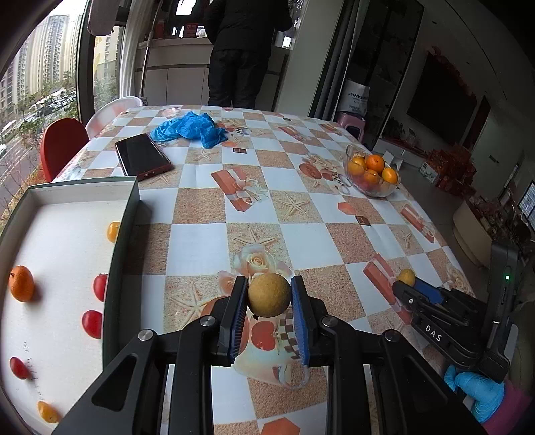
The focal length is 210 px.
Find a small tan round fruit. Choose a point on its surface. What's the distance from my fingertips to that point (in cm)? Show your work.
Where the fingertips would meet: pixel (269, 282), depth: about 13.1 cm
Small tan round fruit: pixel (270, 292), depth: about 10.3 cm
Forward = object depth - fingertip depth = 10.3 - 13.1 = -2.8 cm
Right of the fingertips: about 0.0 cm
Down from the fingertips: about -0.2 cm
Straight-line distance = sqrt(forward^2 + right^2 + down^2) = sqrt((-2.8)^2 + 0.0^2 + (-0.2)^2) = 2.8 cm
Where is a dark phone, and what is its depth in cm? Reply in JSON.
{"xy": [142, 159], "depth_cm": 27.2}
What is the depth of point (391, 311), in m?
0.193
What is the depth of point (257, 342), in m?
0.150
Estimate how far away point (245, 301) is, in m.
0.103
